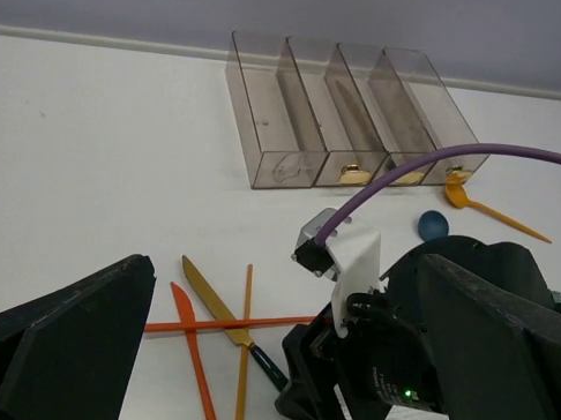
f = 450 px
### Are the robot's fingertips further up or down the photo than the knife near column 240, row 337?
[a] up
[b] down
a

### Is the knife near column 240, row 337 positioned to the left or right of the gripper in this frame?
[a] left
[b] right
a

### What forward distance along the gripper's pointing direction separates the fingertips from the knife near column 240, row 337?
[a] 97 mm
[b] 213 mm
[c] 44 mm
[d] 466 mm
a

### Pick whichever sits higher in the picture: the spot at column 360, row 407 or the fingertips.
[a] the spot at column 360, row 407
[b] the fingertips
b

